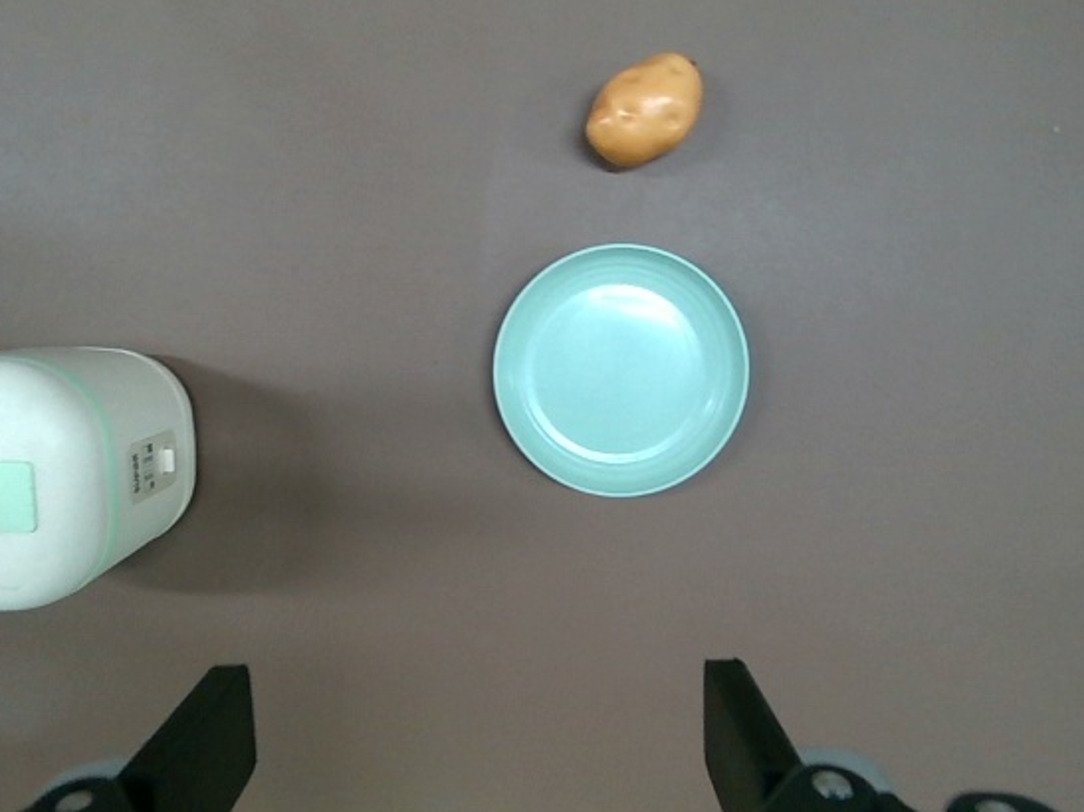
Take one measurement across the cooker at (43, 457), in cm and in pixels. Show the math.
True size ≈ 16.3 cm
Edges: (43, 349), (43, 605)
Apparent size = 605 - 349 = 256 px
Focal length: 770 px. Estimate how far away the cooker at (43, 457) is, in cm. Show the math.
Distance from the camera = focal length * true size / apparent size = 770 * 16.3 / 256 = 49.0 cm
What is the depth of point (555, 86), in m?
0.594
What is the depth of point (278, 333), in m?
0.620
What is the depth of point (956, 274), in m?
0.603
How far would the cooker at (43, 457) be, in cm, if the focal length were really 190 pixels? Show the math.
Distance from the camera = focal length * true size / apparent size = 190 * 16.3 / 256 = 12.1 cm
